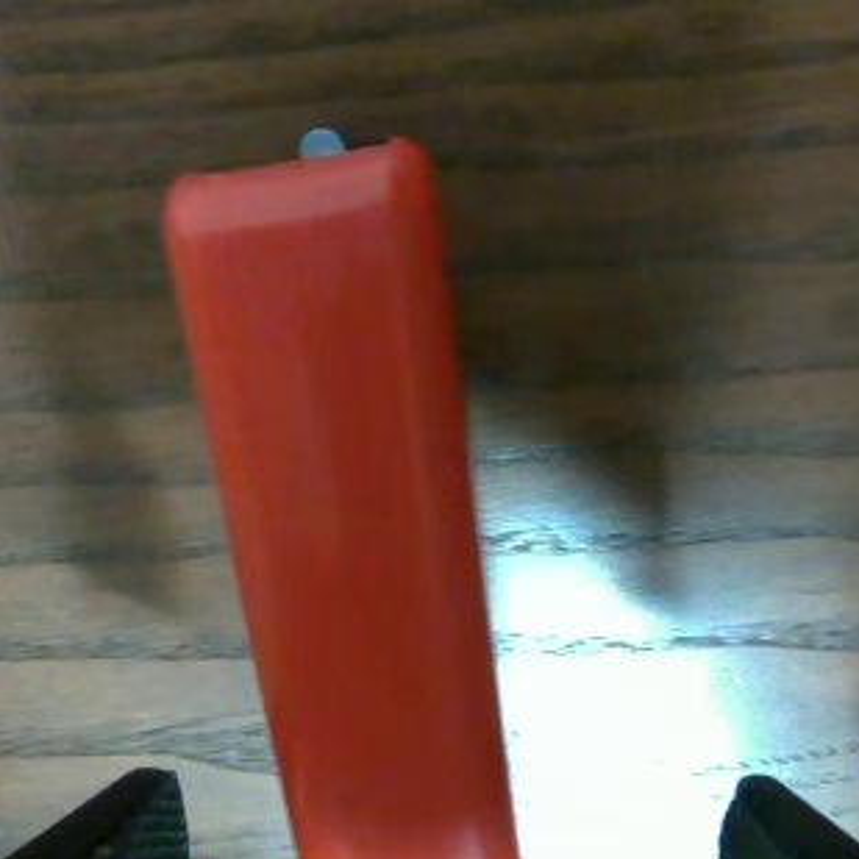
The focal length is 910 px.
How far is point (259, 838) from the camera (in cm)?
12.7
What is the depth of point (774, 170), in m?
0.10
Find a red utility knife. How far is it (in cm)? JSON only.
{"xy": [309, 265], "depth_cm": 6.7}
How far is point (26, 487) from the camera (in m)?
0.11
